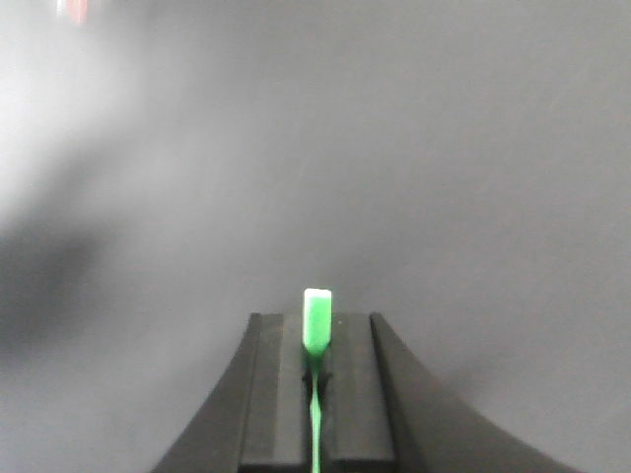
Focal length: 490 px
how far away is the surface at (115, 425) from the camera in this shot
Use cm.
26.2 cm or so.
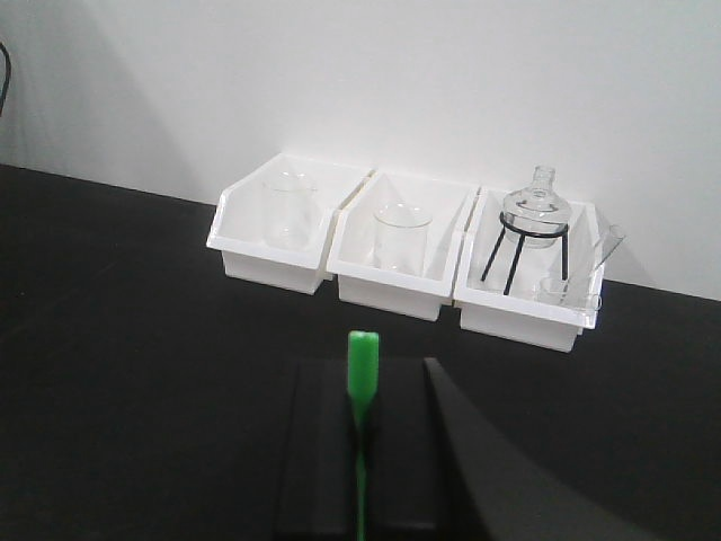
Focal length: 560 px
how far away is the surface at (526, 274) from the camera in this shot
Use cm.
69.5 cm or so.
